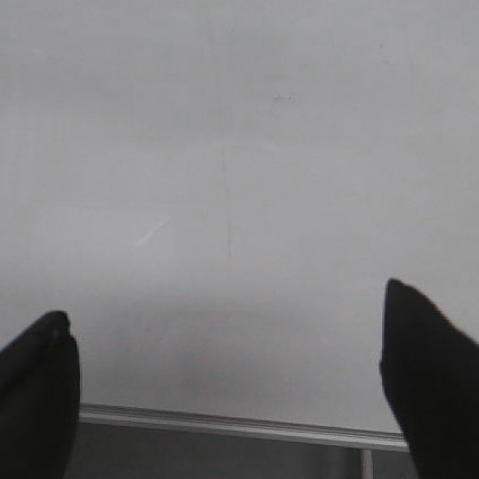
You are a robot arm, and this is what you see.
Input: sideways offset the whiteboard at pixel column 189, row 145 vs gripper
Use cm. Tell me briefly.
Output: About 2.3 centimeters to the left, I think.
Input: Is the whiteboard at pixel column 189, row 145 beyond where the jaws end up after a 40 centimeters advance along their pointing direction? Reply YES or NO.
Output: NO.
